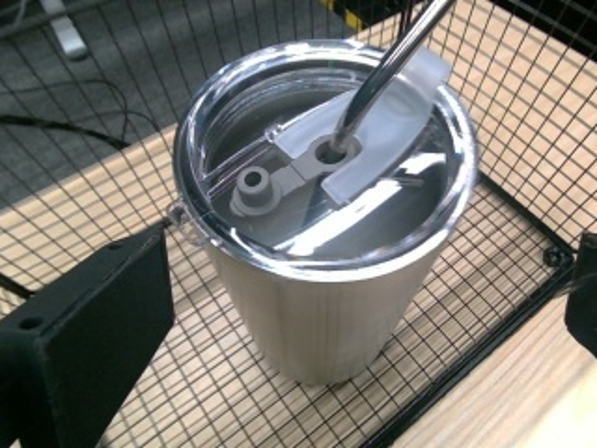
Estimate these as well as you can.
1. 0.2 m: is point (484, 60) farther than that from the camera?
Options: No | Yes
Yes
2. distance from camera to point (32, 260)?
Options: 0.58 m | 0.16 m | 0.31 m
0.31 m
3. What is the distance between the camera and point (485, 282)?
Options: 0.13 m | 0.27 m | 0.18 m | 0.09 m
0.27 m
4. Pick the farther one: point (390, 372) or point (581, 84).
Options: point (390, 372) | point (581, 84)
point (581, 84)
